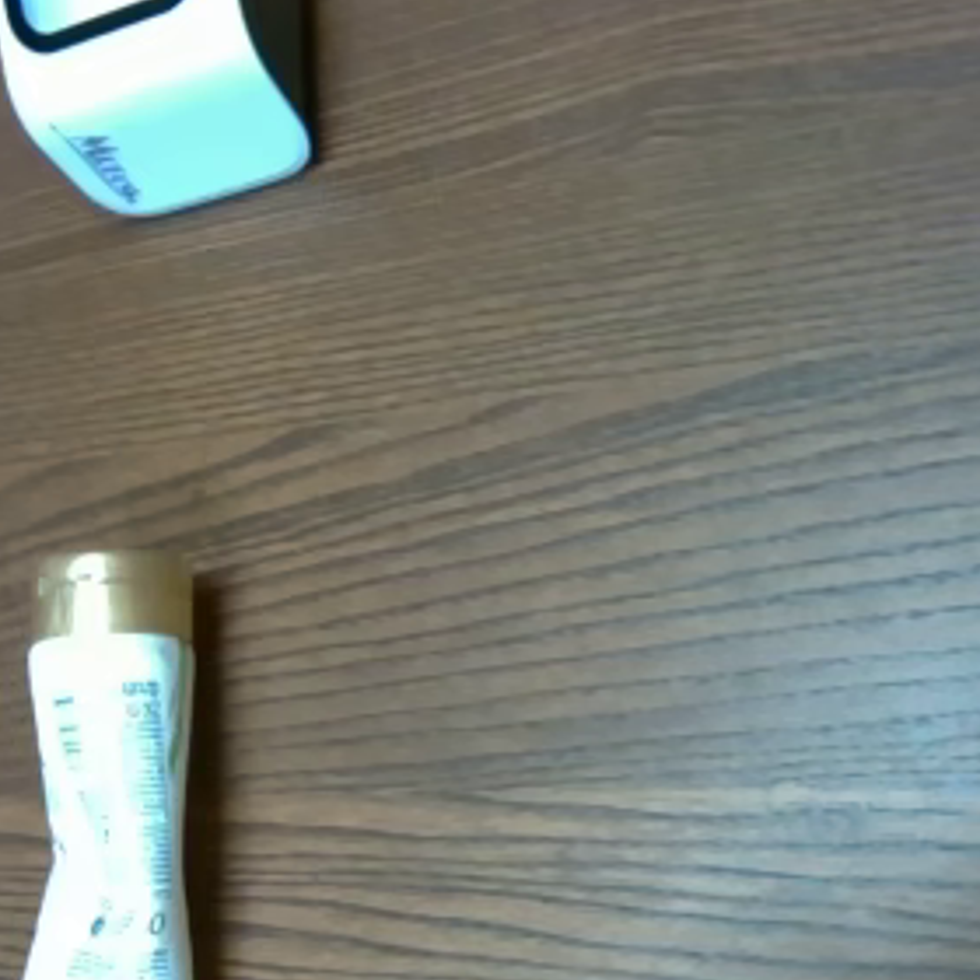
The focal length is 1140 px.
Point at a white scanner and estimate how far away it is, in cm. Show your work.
Pixel: (159, 78)
Opposite edges: (12, 103), (302, 103)
Size in the image = 302 − 12 = 290 px
Actual size ≈ 9.4 cm
Depth = focal length × actual size ÷ size in the image = 1140 × 9.4 ÷ 290 = 37.0 cm
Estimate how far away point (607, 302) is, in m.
0.347
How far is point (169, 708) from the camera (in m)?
0.326
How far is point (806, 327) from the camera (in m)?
0.325
